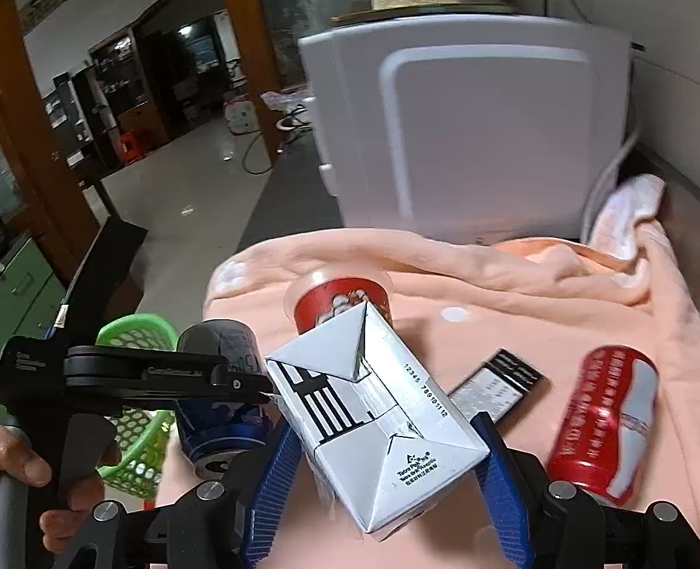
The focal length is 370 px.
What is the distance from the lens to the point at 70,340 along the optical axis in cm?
14.3

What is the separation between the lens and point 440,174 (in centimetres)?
32.9

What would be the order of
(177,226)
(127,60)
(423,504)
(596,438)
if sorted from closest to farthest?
(423,504) → (596,438) → (177,226) → (127,60)

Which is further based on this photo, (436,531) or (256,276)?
(256,276)

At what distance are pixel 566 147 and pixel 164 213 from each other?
9.827 ft

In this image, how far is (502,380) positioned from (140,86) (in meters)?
5.955

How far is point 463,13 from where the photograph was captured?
0.788ft

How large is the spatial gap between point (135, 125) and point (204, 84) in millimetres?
1291

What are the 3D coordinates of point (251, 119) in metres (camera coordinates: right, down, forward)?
(-1.132, -1.874, 3.813)

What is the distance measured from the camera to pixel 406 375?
4.28 inches

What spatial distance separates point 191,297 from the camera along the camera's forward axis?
1.761m

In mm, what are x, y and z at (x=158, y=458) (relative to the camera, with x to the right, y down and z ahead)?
(-235, 198, 368)

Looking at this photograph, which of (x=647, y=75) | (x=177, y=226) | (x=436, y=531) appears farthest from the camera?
(x=177, y=226)

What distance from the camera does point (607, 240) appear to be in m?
0.321

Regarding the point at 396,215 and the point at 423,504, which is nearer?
the point at 423,504

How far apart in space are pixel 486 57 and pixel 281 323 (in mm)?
310

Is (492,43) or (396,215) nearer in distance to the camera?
(492,43)

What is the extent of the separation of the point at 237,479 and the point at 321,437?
27 mm

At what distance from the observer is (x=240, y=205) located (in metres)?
2.415

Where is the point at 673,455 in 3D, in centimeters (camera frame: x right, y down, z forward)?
(24.2, 12.2, 17.7)

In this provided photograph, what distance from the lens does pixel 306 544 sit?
205 mm

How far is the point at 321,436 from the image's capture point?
9.8 cm

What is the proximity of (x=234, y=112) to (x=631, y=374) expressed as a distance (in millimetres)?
4399
